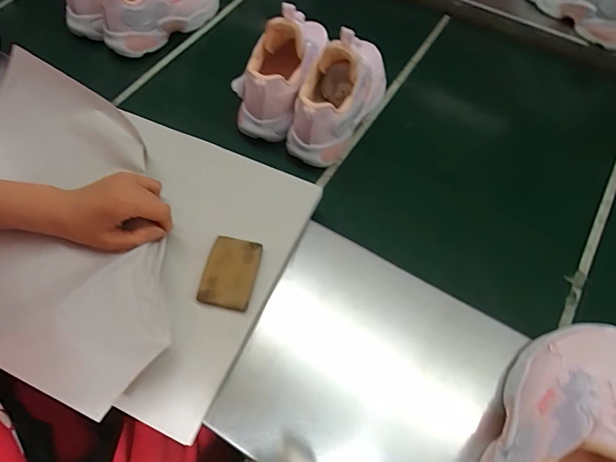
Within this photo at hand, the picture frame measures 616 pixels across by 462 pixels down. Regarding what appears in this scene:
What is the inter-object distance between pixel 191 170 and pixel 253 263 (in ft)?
0.541

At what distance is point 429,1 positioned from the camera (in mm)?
743

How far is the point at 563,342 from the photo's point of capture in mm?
372

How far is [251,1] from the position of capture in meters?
0.832

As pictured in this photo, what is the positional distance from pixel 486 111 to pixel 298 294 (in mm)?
734

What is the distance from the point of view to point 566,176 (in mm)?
1309

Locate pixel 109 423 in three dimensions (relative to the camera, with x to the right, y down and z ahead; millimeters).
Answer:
(-203, 195, 383)

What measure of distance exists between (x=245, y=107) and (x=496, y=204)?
124.8 cm

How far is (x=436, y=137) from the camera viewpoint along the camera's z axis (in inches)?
58.20

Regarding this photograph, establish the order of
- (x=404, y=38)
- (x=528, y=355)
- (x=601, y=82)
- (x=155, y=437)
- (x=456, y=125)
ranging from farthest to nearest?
1. (x=456, y=125)
2. (x=404, y=38)
3. (x=601, y=82)
4. (x=155, y=437)
5. (x=528, y=355)

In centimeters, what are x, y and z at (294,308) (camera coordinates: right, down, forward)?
(-4.9, 24.7, 126.2)

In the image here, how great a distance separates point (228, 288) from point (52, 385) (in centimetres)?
16.4

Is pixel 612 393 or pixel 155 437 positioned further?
pixel 155 437

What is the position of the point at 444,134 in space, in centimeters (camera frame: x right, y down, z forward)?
(45.1, -32.0, 143.3)

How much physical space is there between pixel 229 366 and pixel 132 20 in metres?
0.505

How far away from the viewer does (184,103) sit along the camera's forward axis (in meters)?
1.049

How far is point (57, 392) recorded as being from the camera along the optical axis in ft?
0.862

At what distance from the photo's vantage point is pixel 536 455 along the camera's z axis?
29.2 cm

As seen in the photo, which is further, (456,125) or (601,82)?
(456,125)

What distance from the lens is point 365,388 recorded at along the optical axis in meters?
1.161

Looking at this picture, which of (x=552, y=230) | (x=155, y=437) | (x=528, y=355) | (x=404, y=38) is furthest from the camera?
(x=552, y=230)

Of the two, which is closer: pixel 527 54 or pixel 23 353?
pixel 23 353

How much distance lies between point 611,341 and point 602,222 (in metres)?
0.198
